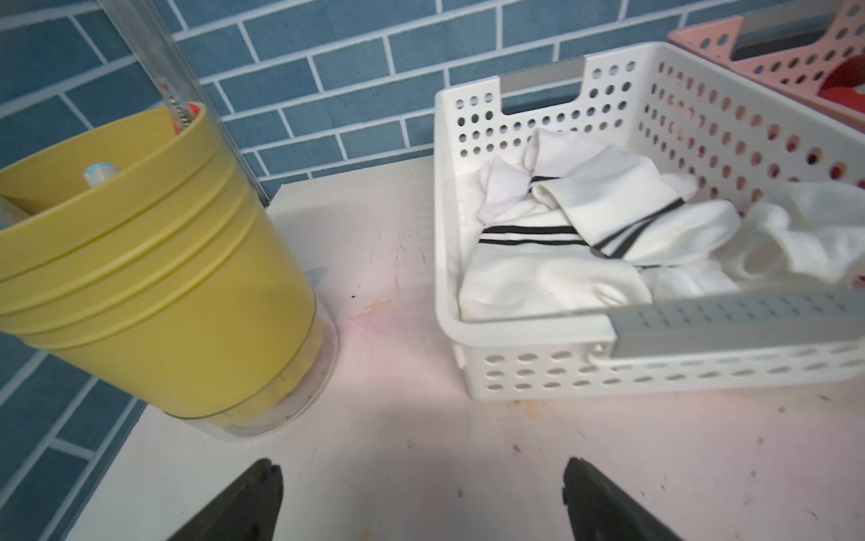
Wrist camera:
- am i left of the white basket at <668, 106>
Yes or no?
- yes
- Please estimate how far the white basket at <668, 106> lies ahead of the gripper tips along its pointing axis. No need to be exact. Use a full sentence.
- The gripper's remaining advance to be level with the white basket at <668, 106> is 25 cm.
